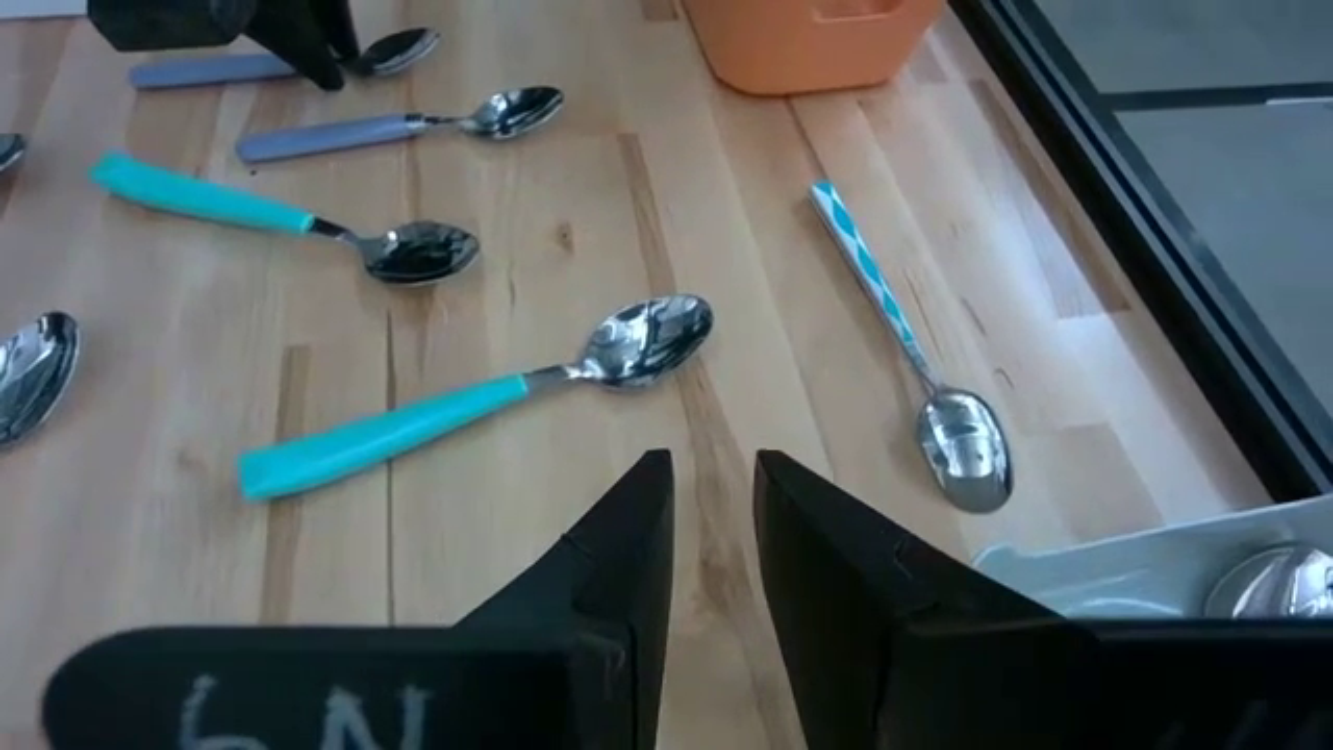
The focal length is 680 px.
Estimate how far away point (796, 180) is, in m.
0.359
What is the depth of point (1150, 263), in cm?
32.6
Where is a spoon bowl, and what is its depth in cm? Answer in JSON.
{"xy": [38, 353], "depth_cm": 26.4}
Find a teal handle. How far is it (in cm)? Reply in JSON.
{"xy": [317, 459], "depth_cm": 25.3}
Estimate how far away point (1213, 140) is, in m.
1.681
